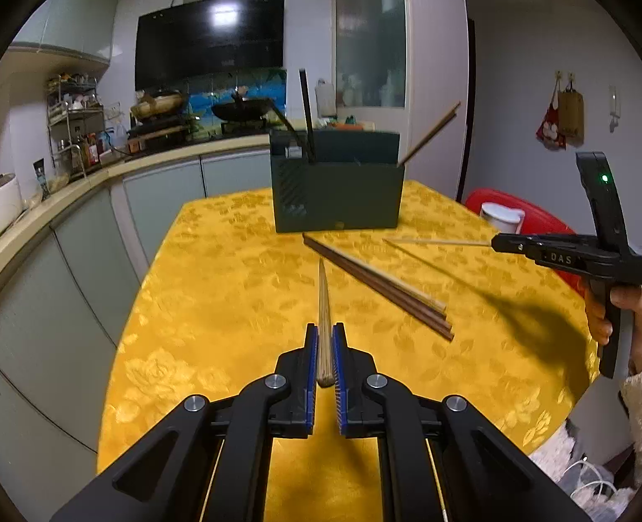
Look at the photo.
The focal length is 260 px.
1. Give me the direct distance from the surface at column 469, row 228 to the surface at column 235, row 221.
45.7 cm
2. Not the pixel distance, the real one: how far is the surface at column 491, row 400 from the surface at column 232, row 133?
128.7 cm
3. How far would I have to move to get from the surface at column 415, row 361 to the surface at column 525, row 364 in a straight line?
12.9 cm
